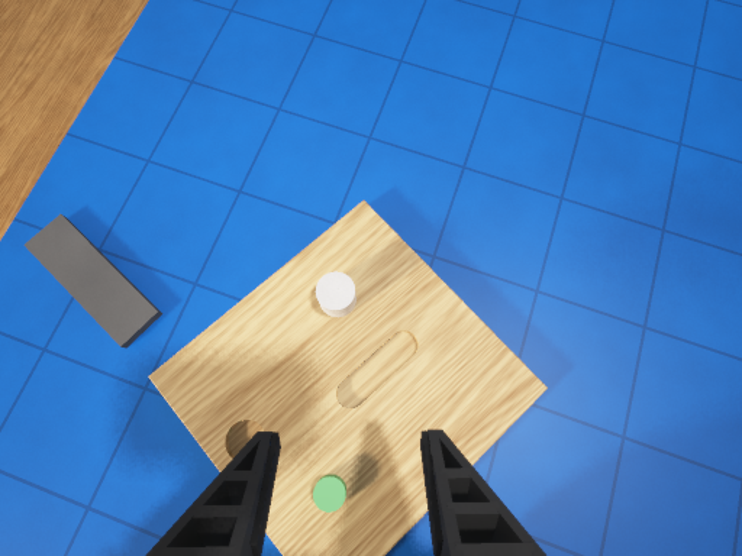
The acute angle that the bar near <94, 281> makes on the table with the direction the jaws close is 43°.
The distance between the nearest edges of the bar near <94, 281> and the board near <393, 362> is 2cm.
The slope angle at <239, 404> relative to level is 0°.
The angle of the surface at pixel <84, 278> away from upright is 90°.
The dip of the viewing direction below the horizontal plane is 74°.
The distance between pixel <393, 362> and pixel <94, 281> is 14cm.
